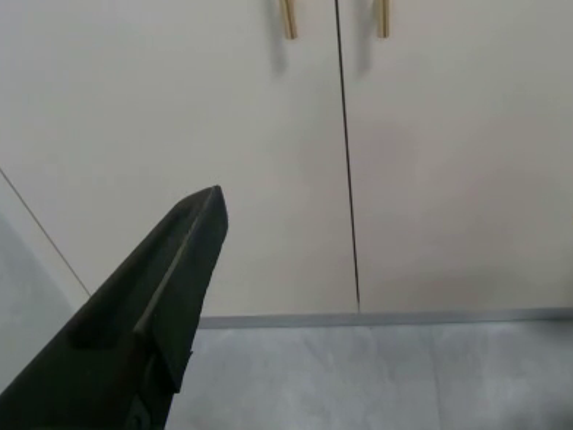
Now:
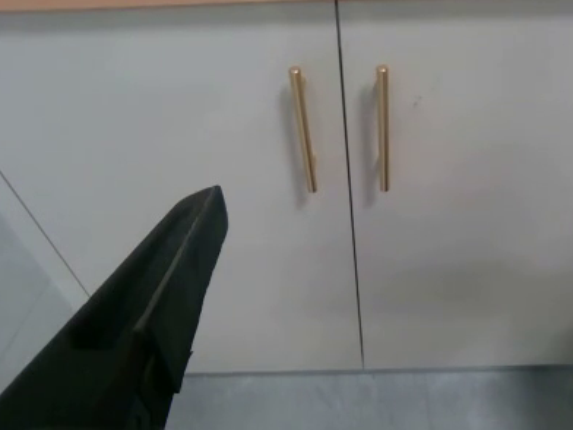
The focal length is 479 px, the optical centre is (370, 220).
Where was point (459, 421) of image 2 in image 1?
[470, 376]
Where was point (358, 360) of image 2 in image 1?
[353, 300]
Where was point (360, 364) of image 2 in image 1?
[355, 308]
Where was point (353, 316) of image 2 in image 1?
[346, 238]
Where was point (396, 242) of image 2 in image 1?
[398, 128]
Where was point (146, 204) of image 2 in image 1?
[84, 64]
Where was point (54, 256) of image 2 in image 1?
out of view
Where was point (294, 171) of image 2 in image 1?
[268, 15]
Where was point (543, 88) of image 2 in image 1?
out of view
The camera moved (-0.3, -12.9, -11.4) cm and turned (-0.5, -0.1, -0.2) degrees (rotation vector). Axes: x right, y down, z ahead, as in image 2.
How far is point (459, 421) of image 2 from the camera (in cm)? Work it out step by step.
In image 1: (470, 376)
Lens distortion: small
Corrected for the turn = (470, 376) rotated by (0.5, 0.1, 0.2) degrees = (470, 372)
Disparity in y = 372 − 421 = -49 px
Pixels from centre = 372 − 220 = 152 px
Depth = (focal length × move down − pixels from centre × move ahead) / disparity = (479 × (-12.9) − 152 × (-11.4)) / (-49) = (-6179.1 − (-1732.8)) / (-49) = -4446.3 / (-49) = 90.7 cm
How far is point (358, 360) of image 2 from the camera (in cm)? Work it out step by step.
In image 1: (353, 300)
Lens distortion: small
Corrected for the turn = (353, 300) rotated by (0.5, 0.1, 0.2) degrees = (354, 296)
Disparity in y = 296 − 360 = -64 px
Pixels from centre = 296 − 220 = 76 px
Depth = (focal length × move down − pixels from centre × move ahead) / disparity = (479 × (-12.9) − 76 × (-11.4)) / (-64) = (-6179.1 − (-866.4)) / (-64) = -5312.7 / (-64) = 83.0 cm
